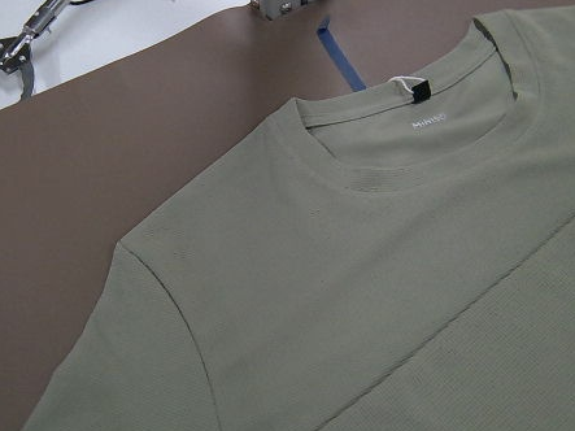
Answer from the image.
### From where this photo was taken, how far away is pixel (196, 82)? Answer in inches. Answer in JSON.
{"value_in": 18.8}

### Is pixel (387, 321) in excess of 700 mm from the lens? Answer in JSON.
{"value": false}

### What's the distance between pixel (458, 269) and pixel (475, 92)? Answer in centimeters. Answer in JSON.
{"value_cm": 14.4}

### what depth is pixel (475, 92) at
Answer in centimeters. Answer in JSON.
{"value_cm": 45.2}

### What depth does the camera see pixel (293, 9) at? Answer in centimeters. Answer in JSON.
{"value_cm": 50.1}

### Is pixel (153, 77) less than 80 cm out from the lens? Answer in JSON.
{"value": true}

